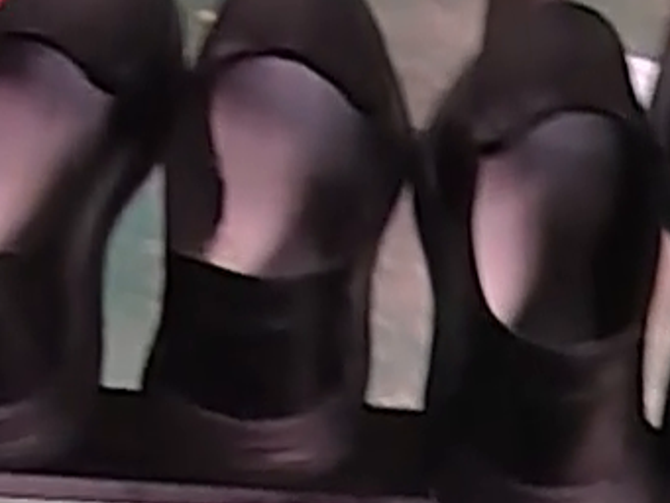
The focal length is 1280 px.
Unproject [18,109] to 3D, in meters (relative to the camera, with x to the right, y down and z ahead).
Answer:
(-0.147, -0.066, 0.602)

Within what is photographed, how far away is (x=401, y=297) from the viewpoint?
1.457 m

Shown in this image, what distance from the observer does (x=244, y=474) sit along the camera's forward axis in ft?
1.581

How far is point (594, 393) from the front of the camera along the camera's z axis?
1.422 feet

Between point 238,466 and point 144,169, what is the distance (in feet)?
0.493

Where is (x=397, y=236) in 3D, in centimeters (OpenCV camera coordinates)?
(6.9, -1.6, 141.2)

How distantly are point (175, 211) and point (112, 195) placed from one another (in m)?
0.062

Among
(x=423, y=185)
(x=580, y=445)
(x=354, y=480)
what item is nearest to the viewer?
(x=580, y=445)

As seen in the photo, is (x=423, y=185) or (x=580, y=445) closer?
(x=580, y=445)

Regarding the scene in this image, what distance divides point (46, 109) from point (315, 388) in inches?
8.22

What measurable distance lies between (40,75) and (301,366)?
214 millimetres

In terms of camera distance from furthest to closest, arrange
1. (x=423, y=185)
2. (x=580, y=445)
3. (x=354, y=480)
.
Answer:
(x=423, y=185) > (x=354, y=480) > (x=580, y=445)

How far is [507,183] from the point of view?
58.2 cm

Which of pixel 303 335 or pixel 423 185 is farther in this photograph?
pixel 423 185

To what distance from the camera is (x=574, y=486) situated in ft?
1.494

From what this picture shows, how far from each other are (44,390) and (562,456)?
0.607ft

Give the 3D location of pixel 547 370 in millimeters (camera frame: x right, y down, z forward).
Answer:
(72, 40, 432)

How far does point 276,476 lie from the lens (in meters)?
0.484

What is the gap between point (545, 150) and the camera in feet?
1.947

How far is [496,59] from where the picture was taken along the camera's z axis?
23.08 inches

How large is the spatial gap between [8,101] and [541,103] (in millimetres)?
252

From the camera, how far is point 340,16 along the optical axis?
614 millimetres
